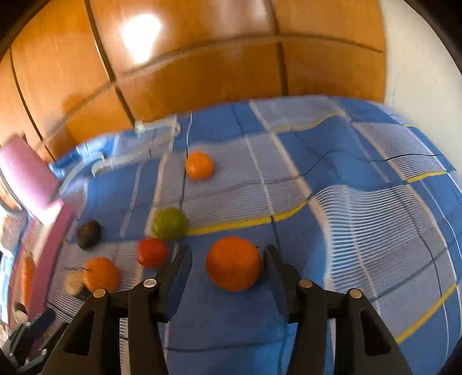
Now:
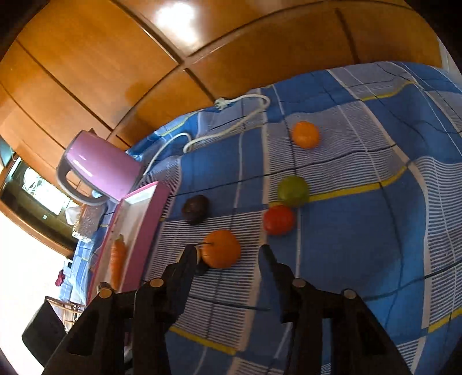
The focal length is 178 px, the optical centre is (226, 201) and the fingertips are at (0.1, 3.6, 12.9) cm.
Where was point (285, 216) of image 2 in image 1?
[158, 249]
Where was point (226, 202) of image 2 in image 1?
[116, 230]
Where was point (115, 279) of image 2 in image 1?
[25, 297]
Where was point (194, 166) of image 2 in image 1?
[97, 191]
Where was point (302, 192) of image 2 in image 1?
[176, 226]
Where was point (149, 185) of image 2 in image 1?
[56, 206]
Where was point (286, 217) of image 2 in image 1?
[159, 250]
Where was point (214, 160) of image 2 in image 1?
[114, 187]
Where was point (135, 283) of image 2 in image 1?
[40, 303]
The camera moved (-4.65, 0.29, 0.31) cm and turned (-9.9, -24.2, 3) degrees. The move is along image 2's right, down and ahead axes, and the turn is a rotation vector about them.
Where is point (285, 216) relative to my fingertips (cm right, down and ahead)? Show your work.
Same point in image 1: (158, 249)
Lens distortion: too large to triangulate
Estimated depth ≈ 15.2 cm
Right of the camera ≈ 5.2 cm
Down from the camera ≈ 1.3 cm
Offset = (right, down, depth) - fingertips = (5.2, 1.3, 15.2) - (0.1, 3.6, 12.9) = (5.1, -2.3, 2.3) cm
Between the fingers? no
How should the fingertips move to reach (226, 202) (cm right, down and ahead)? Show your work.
Same point in image 1: (116, 230)
Lens distortion: too large to triangulate
Estimated depth ≈ 22.9 cm
Right of the camera = (x - centre x) · depth / focal length = (226 - 226) · 22.9 / 178 = 0.0 cm
Down from the camera = (y - centre y) · depth / focal length = (202 - 201) · 22.9 / 178 = 0.1 cm
Offset = (right, down, depth) - fingertips = (0.0, 0.1, 22.9) - (0.1, 3.6, 12.9) = (-0.1, -3.5, 10.0) cm
Between the fingers? no
